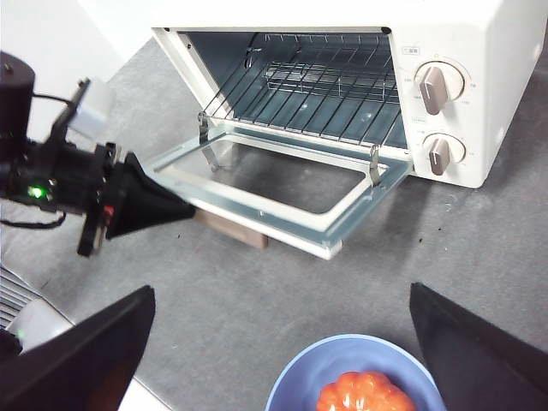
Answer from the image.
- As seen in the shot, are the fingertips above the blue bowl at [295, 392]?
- Yes
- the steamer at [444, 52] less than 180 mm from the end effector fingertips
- No
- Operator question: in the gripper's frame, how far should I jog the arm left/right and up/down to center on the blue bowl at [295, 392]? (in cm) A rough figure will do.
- Right by 1 cm / down by 18 cm
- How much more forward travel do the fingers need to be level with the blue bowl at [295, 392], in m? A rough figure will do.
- ~0.13 m
